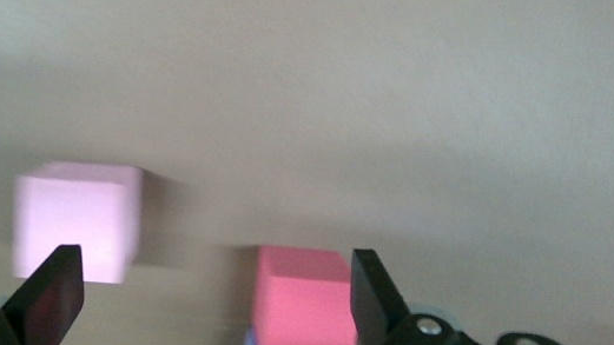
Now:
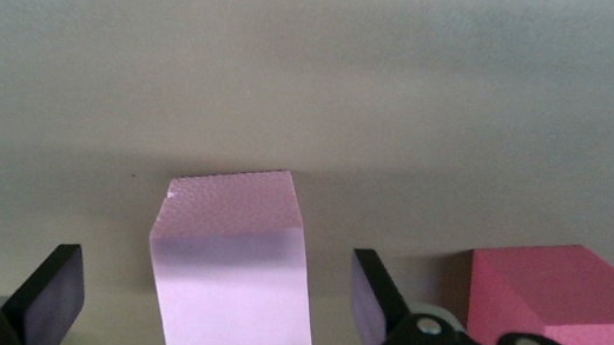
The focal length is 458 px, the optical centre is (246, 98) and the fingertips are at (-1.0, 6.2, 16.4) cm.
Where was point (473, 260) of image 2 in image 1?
[260, 252]
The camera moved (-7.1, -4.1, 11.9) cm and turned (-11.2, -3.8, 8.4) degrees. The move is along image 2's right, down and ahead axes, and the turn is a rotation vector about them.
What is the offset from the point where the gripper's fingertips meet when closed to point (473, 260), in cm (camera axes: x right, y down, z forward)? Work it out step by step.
Match in image 1: (260, 252)
Lens distortion: small
With the camera's turn undone = (260, 252) rotated by (11.2, 3.8, -8.4) degrees = (304, 153)
Shift in x = 304 - 473 = -169 px
Pixels from centre = 304 - 246 = 58 px
Depth = (focal length × move right - pixels from centre × move ahead) / shift = (458 × (-7.1) - 58 × 11.9) / (-169) = (-3251.8 - 690.2) / (-169) = -3942 / (-169) = 23.3 cm
Right of the camera ≈ 11.7 cm
Down from the camera ≈ 8.4 cm
Offset = (right, down, depth) - fingertips = (11.7, 8.4, 23.3) - (-1.0, 6.2, 16.4) = (12.7, 2.2, 6.9) cm
Between the fingers? no
